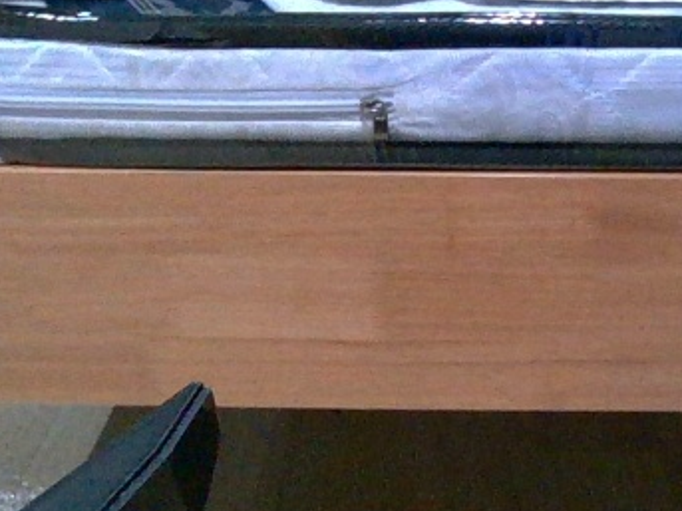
The estimated distance from the wooden bed rail @ (460, 283) to pixel (283, 478) is 46.0 cm.
The mattress @ (661, 92) lies at a distance from pixel (484, 384) of about 19.2 cm.
Straight-line distance, pixel (201, 279) to pixel (679, 4): 27.8 cm.
The distance between the lens and the mattress @ (661, 92) is 35.1 cm.
From the lens, pixel (484, 384) is about 45.1 cm away.
Pixel (283, 478) sits deeper in the scene than the wooden bed rail @ (460, 283), by 39.3 cm.
Of the pair pixel (679, 4) and pixel (201, 279), the one farther out is pixel (201, 279).
